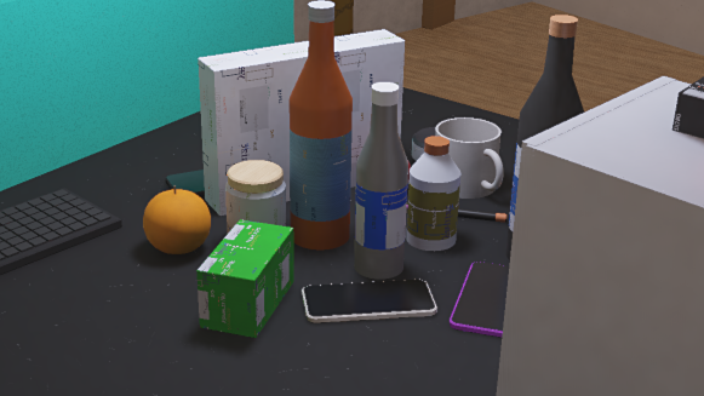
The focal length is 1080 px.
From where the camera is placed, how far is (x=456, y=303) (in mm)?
1230

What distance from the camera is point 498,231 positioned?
140.3cm

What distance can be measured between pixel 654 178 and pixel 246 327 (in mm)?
505

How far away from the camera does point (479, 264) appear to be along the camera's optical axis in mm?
1308

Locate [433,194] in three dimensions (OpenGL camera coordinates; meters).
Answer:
(0.098, 0.004, -1.319)

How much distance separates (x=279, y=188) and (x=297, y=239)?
7.9 cm

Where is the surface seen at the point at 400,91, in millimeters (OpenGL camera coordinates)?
(66, 145, -1486)

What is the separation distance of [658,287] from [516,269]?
13.4 cm

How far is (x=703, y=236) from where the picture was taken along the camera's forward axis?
2.611ft

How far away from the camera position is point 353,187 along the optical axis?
4.962ft

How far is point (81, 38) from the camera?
160.7 centimetres

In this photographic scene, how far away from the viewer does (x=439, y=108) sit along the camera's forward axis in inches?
70.40

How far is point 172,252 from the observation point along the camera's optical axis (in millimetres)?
1310

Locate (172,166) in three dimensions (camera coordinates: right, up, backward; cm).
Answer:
(-26.0, 4.6, -156.5)

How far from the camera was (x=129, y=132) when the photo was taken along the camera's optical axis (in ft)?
5.704

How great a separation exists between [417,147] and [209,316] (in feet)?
1.685
